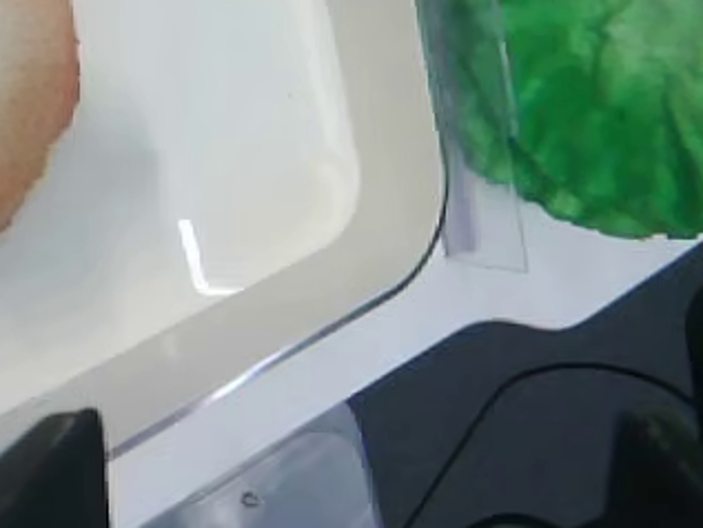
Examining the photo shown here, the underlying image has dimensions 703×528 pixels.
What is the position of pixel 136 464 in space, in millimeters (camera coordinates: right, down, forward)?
(-53, 49, 271)

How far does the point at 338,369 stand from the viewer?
308mm

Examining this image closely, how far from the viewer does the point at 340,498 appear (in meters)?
0.61

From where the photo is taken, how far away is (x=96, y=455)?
0.373 ft

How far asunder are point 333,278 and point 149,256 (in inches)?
1.97

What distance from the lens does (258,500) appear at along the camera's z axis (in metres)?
0.58

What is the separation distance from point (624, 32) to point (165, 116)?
0.12 m

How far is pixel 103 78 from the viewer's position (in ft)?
0.79

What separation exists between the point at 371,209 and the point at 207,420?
0.07 metres

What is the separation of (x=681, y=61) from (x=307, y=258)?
111mm

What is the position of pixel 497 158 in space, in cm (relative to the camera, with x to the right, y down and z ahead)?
(4.1, -2.9, 30.2)

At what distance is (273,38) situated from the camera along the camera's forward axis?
0.27 meters

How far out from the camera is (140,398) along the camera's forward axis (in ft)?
0.80

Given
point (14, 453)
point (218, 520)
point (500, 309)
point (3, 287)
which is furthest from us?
point (218, 520)

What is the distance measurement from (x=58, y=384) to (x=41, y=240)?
34 mm

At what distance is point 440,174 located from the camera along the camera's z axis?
28.4 cm

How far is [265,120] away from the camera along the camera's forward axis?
273mm

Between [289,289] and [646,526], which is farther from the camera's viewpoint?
[289,289]

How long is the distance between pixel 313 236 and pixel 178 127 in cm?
5.2

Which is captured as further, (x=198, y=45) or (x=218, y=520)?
(x=218, y=520)

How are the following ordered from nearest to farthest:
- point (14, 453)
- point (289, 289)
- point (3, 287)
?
point (14, 453) → point (3, 287) → point (289, 289)

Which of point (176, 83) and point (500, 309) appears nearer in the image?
point (176, 83)

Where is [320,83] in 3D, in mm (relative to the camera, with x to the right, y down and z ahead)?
(-8, -47, 282)
